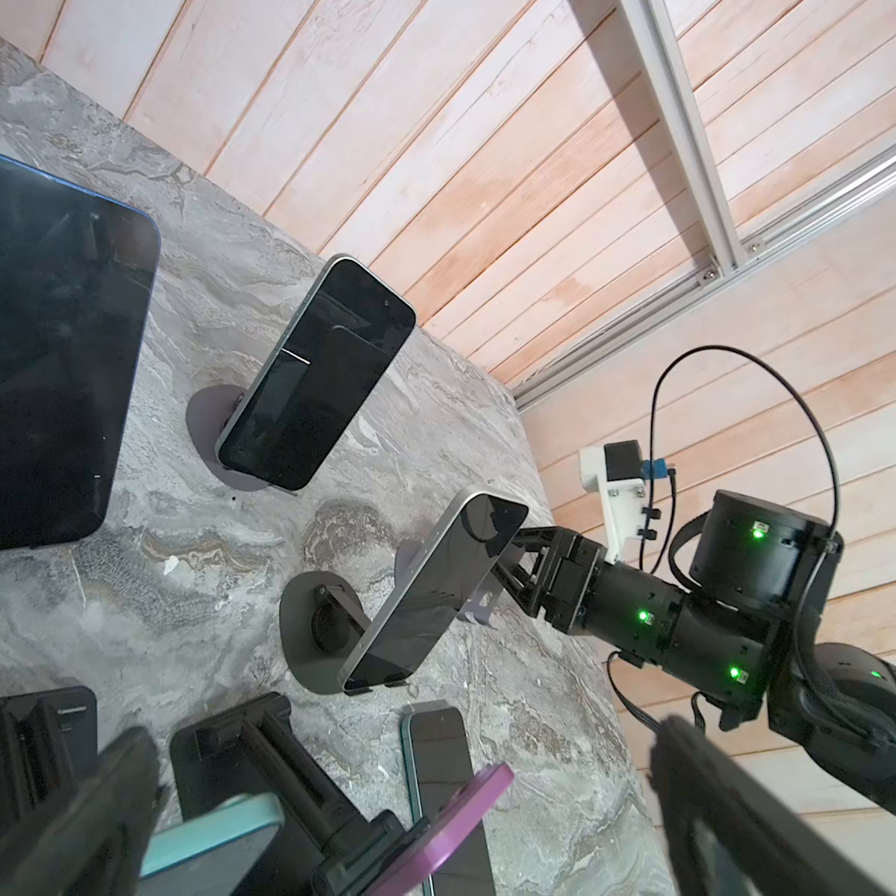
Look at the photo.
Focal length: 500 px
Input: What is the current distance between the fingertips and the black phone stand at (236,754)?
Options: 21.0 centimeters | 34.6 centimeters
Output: 21.0 centimeters
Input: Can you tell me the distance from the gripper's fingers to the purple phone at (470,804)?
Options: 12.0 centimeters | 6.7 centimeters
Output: 12.0 centimeters
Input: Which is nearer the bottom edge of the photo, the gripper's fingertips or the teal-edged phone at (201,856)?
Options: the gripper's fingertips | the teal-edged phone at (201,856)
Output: the teal-edged phone at (201,856)
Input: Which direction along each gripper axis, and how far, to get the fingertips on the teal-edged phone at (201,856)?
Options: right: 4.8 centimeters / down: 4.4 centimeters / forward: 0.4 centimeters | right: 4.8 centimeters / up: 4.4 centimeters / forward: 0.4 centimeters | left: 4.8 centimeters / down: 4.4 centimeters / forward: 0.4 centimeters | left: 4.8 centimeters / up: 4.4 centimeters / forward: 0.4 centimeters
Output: left: 4.8 centimeters / down: 4.4 centimeters / forward: 0.4 centimeters
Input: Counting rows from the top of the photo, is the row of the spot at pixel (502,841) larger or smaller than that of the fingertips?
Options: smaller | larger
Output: larger
